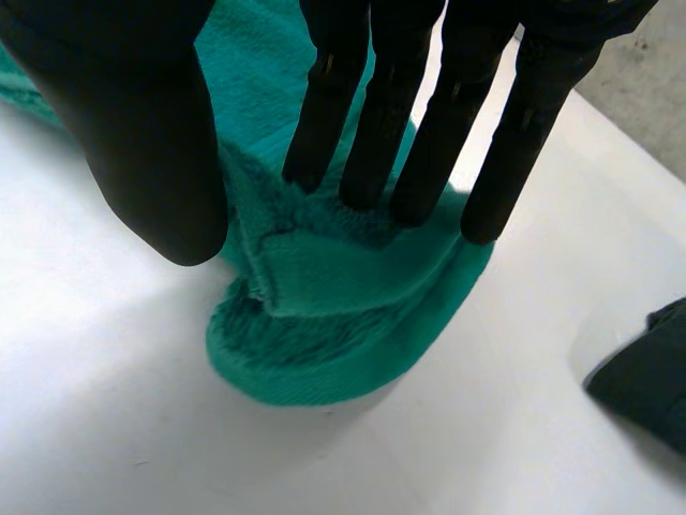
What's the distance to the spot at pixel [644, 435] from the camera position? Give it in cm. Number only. 20.9
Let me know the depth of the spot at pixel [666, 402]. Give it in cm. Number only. 19.6
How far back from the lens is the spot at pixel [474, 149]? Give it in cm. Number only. 34.9
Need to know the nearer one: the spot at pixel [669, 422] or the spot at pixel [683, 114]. spot at pixel [669, 422]
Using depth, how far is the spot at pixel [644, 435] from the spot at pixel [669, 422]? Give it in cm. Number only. 2.3
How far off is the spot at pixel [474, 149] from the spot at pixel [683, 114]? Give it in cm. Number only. 32.7
